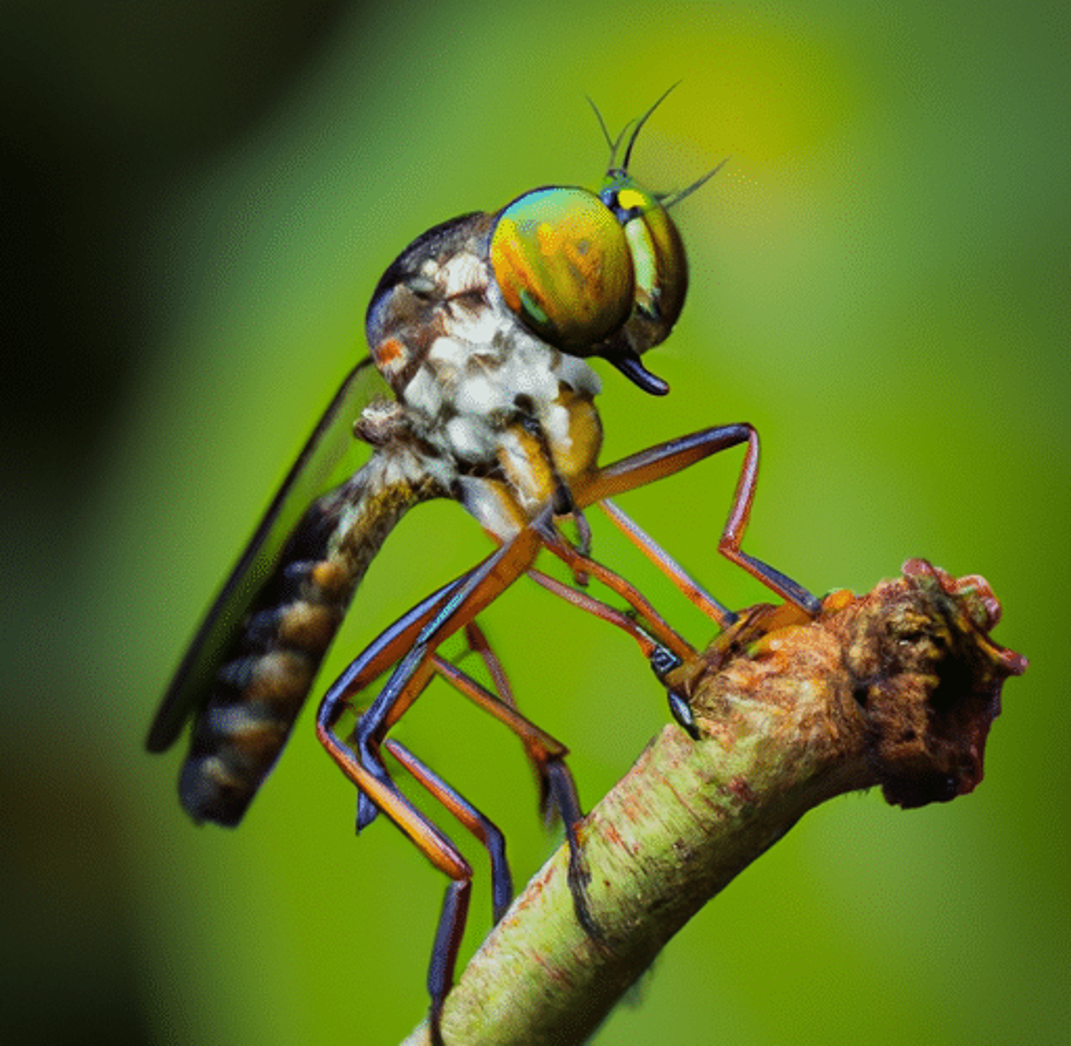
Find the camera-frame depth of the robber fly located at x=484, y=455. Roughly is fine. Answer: around 1 in
